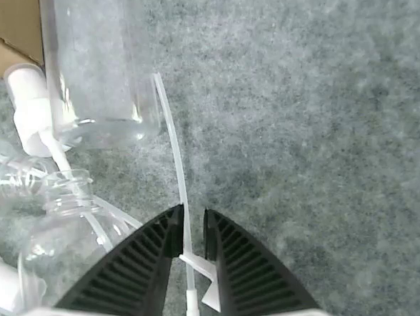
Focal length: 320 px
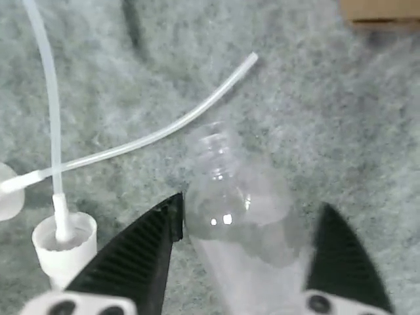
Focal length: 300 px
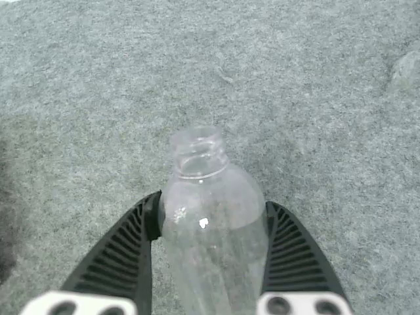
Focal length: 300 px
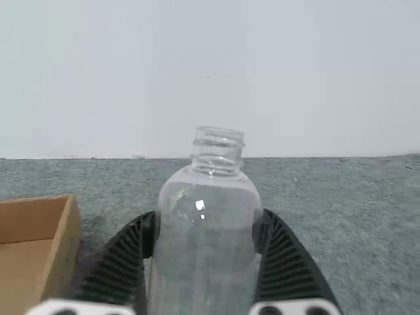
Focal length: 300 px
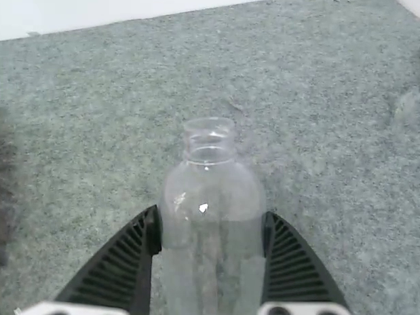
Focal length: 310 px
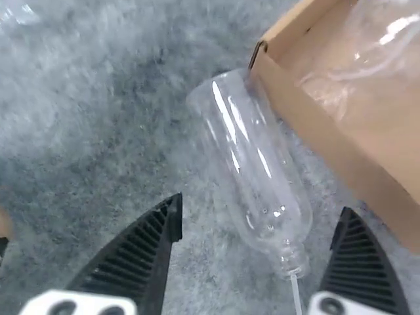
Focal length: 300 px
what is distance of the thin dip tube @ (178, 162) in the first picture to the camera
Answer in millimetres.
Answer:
approx. 145 mm
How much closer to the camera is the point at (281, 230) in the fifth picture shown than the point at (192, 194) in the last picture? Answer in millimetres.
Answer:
72 mm
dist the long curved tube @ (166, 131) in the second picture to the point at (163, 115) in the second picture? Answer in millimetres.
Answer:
approx. 7 mm
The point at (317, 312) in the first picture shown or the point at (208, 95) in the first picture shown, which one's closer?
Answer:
the point at (317, 312) in the first picture shown
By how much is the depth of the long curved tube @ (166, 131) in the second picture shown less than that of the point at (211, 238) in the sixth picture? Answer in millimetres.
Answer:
60 mm
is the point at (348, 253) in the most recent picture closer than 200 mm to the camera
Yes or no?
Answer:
yes
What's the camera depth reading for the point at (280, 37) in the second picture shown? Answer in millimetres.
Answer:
approx. 110 mm
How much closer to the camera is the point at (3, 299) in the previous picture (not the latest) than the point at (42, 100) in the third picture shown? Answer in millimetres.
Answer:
84 mm
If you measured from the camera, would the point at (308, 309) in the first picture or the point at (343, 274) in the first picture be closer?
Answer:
the point at (308, 309) in the first picture
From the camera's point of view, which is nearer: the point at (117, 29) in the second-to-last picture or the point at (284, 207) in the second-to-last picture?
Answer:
the point at (284, 207) in the second-to-last picture
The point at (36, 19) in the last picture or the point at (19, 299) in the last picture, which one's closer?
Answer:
the point at (19, 299) in the last picture
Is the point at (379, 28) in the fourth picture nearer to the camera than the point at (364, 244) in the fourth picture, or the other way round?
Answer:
the point at (364, 244) in the fourth picture
